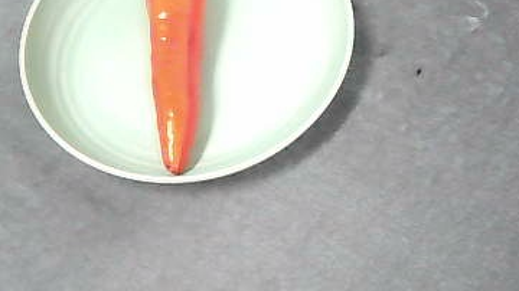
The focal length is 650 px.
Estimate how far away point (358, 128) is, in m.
0.37
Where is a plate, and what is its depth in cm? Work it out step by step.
Pixel: (280, 25)
Edges: (27, 101), (349, 0)
Apparent size = sqrt((349 - 27)^2 + (101 - 0)^2) = 337 px
True size: about 19.7 cm
Distance = focal length * true size / apparent size = 650 * 19.7 / 337 = 38.0 cm
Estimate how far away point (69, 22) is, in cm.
43.0
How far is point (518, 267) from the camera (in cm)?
33.1
